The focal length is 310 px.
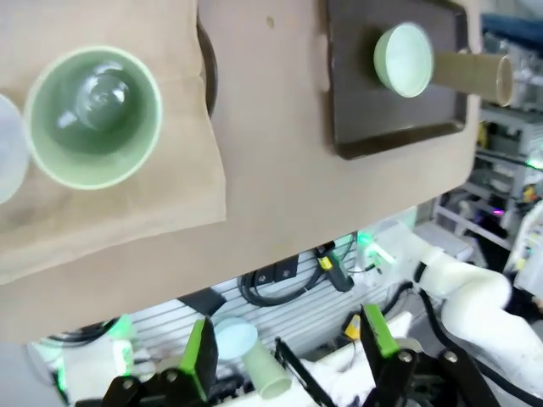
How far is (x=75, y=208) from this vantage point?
0.302 metres

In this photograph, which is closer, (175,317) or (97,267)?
(97,267)

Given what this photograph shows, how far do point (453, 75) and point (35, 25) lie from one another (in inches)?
22.51

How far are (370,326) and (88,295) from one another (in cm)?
39.0

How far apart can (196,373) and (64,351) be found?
53.8 centimetres

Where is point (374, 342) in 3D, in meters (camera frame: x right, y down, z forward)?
(0.041, 0.050, 0.105)

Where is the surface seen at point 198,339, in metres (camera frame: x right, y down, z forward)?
(-0.027, 0.051, 0.111)

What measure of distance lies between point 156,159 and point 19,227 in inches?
7.27

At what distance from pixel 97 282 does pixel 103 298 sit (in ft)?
0.090

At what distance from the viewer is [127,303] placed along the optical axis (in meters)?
0.402

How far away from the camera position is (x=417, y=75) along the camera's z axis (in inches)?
16.65

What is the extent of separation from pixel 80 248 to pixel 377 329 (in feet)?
1.124

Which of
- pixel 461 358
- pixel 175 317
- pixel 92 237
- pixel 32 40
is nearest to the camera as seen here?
pixel 461 358

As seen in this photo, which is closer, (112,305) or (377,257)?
(112,305)

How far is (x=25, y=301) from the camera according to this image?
31.0 centimetres

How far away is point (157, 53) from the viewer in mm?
279

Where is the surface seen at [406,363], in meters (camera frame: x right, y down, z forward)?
(0.046, 0.051, 0.086)

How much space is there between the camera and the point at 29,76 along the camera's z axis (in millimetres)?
212

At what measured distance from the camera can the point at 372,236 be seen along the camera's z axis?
0.791 m

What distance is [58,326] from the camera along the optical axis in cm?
35.3

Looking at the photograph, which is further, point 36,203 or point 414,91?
point 414,91

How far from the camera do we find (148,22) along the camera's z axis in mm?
256

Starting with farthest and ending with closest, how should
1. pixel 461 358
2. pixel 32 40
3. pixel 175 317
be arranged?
pixel 175 317 → pixel 32 40 → pixel 461 358
